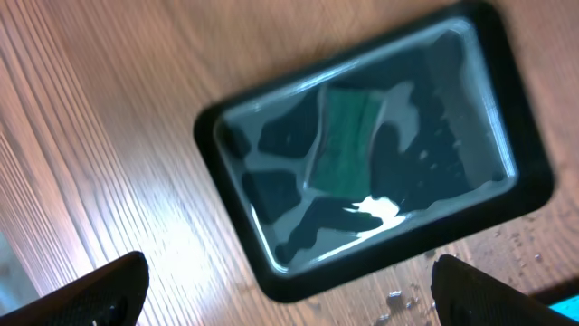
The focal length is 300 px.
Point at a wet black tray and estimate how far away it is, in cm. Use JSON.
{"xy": [374, 158], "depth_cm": 27.7}
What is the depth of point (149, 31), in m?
0.268
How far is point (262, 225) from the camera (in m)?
0.285
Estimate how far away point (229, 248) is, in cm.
29.3
